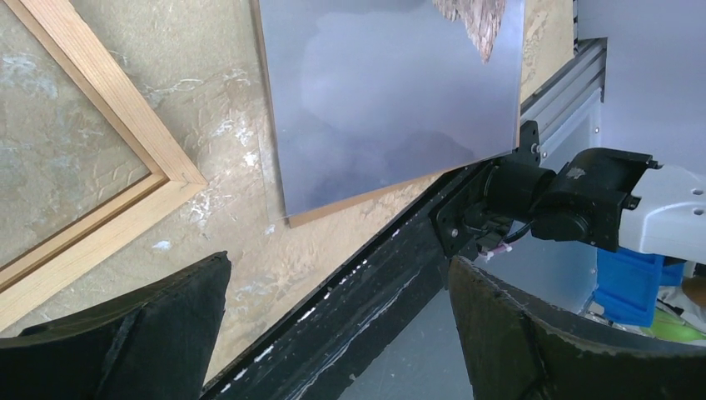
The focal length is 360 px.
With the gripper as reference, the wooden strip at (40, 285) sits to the left.
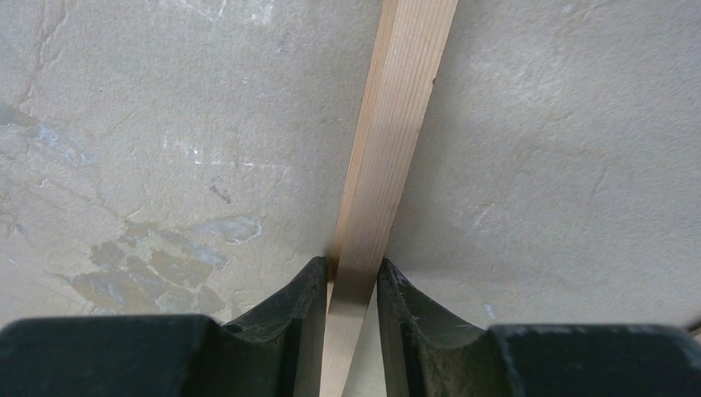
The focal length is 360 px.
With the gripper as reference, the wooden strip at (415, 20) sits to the right.
